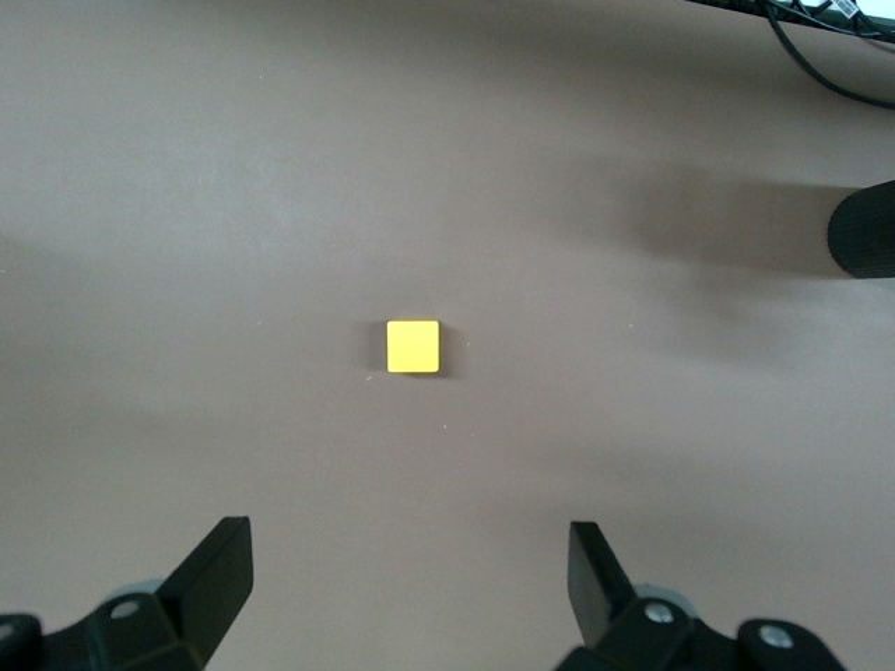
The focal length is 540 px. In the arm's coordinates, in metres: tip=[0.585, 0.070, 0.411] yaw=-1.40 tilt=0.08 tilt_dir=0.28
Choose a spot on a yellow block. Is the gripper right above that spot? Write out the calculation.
Yellow block: at (411, 338)
Where the gripper would land: (440, 380)
Gap right in the picture ≈ -0.026 m
Gap up in the picture ≈ 0.045 m
Picture right, in the arm's axes = (cos(yaw), sin(yaw)) = (cos(-1.40), sin(-1.40)) = (0.170, -0.985)
Picture up, in the arm's axes = (-sin(yaw), cos(yaw)) = (0.985, 0.170)
Move = gap right · picture right + gap up · picture up = -0.026 · (0.170, -0.985) + 0.045 · (0.985, 0.170) = (0.040, 0.033) m
New position = tip + move = (0.585, 0.070) + (0.040, 0.033) = (0.625, 0.103) m
Distance to move = √(0.040² + 0.033²) = 0.052 m
Lined up (within 0.02 m)? 0.052 ≥ 0.02, so no
